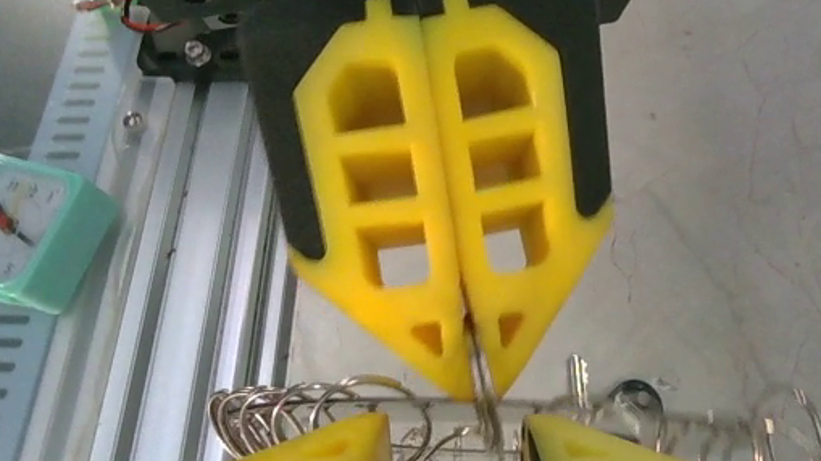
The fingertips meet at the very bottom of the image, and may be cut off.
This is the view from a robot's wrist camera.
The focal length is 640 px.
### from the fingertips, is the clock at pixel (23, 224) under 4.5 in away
No.

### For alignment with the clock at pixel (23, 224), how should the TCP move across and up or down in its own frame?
7.6 in to the left and 2.3 in down.

